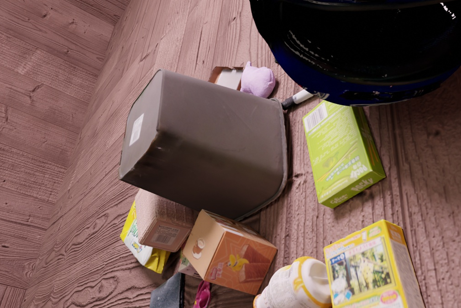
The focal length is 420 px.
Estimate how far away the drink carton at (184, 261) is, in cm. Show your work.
Edge pixels: (185, 242), (200, 278)
Real size ≈ 7.2 cm
Size in pixels = √((200 - 185)² + (278 - 242)²) = 39 px
Distance = focal length · real size / size in pixels = 420 · 7.2 / 39 = 77.5 cm
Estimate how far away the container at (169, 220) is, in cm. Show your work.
Edge pixels: (134, 200), (194, 224)
Real size ≈ 11.7 cm
Size in pixels = √((194 - 134)² + (224 - 200)²) = 65 px
Distance = focal length · real size / size in pixels = 420 · 11.7 / 65 = 75.6 cm
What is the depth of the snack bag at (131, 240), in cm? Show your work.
Edge pixels: (125, 219), (162, 272)
Real size ≈ 14.6 cm
Size in pixels = √((162 - 125)² + (272 - 219)²) = 65 px
Distance = focal length · real size / size in pixels = 420 · 14.6 / 65 = 94.3 cm
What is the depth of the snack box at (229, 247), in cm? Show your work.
Edge pixels: (188, 236), (267, 272)
Real size ≈ 13.0 cm
Size in pixels = √((267 - 188)² + (272 - 236)²) = 87 px
Distance = focal length · real size / size in pixels = 420 · 13.0 / 87 = 62.8 cm
